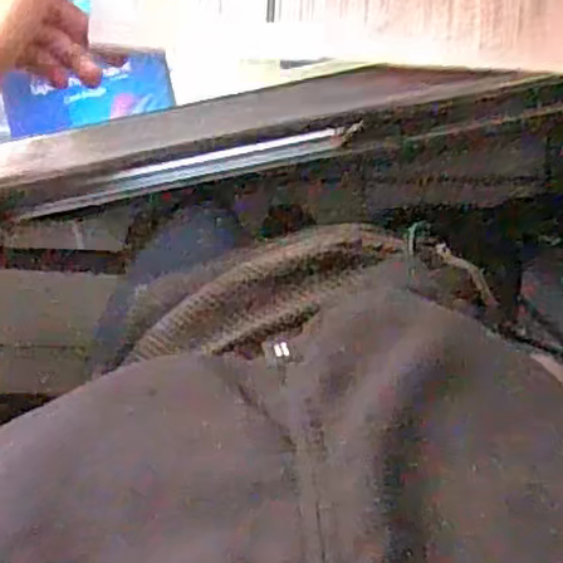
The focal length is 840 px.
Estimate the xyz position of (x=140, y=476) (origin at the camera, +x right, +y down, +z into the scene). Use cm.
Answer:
(-4.7, 6.4, 27.4)

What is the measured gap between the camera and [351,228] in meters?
0.456

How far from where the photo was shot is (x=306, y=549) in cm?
24.0

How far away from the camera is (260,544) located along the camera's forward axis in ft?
0.796

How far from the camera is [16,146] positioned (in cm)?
52.6

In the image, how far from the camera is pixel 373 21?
0.483 meters

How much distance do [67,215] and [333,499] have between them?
33.1 centimetres

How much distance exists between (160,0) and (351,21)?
0.113 meters

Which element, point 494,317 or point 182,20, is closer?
point 494,317

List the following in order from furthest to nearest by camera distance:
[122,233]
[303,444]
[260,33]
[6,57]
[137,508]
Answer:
[122,233] → [260,33] → [6,57] → [303,444] → [137,508]

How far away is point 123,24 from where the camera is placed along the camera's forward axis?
0.484 metres

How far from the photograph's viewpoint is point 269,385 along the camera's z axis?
349 millimetres

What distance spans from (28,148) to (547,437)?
1.236ft

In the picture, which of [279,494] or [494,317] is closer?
[279,494]

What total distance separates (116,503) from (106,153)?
12.22 inches

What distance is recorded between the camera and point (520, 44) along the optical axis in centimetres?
48.6

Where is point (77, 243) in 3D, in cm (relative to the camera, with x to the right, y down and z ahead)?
(-13.3, -2.5, 53.6)

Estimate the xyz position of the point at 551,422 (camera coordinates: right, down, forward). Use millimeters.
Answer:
(87, 45, 278)

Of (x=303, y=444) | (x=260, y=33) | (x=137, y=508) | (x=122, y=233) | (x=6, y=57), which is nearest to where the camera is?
(x=137, y=508)

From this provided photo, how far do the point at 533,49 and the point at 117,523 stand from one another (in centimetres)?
36.8

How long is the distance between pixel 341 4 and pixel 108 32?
13.7 cm

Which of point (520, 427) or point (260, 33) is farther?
point (260, 33)

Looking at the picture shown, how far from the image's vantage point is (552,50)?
0.488 meters
